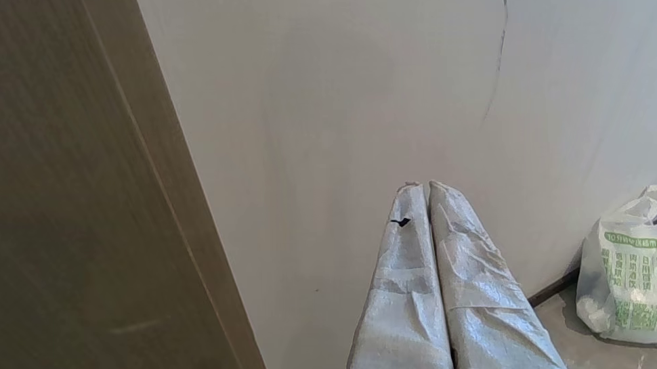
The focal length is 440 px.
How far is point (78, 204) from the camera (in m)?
0.177
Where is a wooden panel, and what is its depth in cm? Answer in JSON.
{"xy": [56, 206], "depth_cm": 17.3}
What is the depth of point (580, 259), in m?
1.061
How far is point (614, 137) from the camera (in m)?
0.788
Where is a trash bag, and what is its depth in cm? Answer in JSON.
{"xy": [634, 270], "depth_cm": 97.9}
